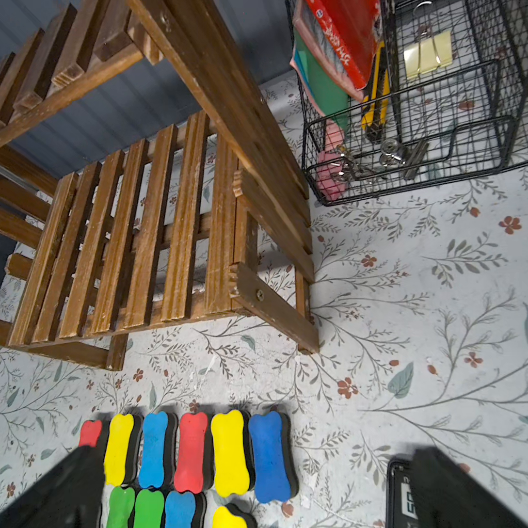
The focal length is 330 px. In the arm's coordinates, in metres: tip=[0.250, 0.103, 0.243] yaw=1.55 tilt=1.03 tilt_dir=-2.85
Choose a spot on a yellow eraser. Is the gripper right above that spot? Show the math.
Yellow eraser: pixel (233, 478)
Going straight down, the gripper lands at: (385, 464)
Error right in the image ≈ -0.142 m
Error up in the image ≈ -0.013 m
Image right, in the arm's axes = (cos(yaw), sin(yaw)) = (cos(1.55), sin(1.55)) = (0.021, 1.000)
Image up, in the arm's axes = (-sin(yaw), cos(yaw)) = (-1.000, 0.021)
Move = error right × image right + error up × image up = -0.142 × (0.021, 1.000) + (-0.013) × (-1.000, 0.021) = (0.010, -0.142) m
Goal = tip + move = (0.250, 0.103) + (0.010, -0.142) = (0.260, -0.039) m
Distance to move = √(0.010² + (-0.142)²) = 0.142 m
Lined up (within 0.02 m)? 0.142 ≥ 0.02, so no
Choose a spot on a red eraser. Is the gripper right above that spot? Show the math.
Red eraser: pixel (194, 423)
Going straight down, the gripper lands at: (385, 464)
Error right in the image ≈ -0.193 m
Error up in the image ≈ 0.035 m
Image right, in the arm's axes = (cos(yaw), sin(yaw)) = (cos(1.55), sin(1.55)) = (0.021, 1.000)
Image up, in the arm's axes = (-sin(yaw), cos(yaw)) = (-1.000, 0.021)
Move = error right × image right + error up × image up = -0.193 × (0.021, 1.000) + 0.035 × (-1.000, 0.021) = (-0.039, -0.192) m
Goal = tip + move = (0.250, 0.103) + (-0.039, -0.192) = (0.211, -0.089) m
Distance to move = √((-0.039)² + (-0.192)²) = 0.196 m
Lined up (within 0.02 m)? 0.196 ≥ 0.02, so no
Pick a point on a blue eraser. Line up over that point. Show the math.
Blue eraser: pixel (269, 427)
Going straight down, the gripper lands at: (385, 464)
Error right in the image ≈ -0.101 m
Error up in the image ≈ 0.029 m
Image right, in the arm's axes = (cos(yaw), sin(yaw)) = (cos(1.55), sin(1.55)) = (0.021, 1.000)
Image up, in the arm's axes = (-sin(yaw), cos(yaw)) = (-1.000, 0.021)
Move = error right × image right + error up × image up = -0.101 × (0.021, 1.000) + 0.029 × (-1.000, 0.021) = (-0.031, -0.100) m
Goal = tip + move = (0.250, 0.103) + (-0.031, -0.100) = (0.219, 0.003) m
Distance to move = √((-0.031)² + (-0.100)²) = 0.105 m
Lined up before moving (within 0.02 m)? 0.105 ≥ 0.02, so no
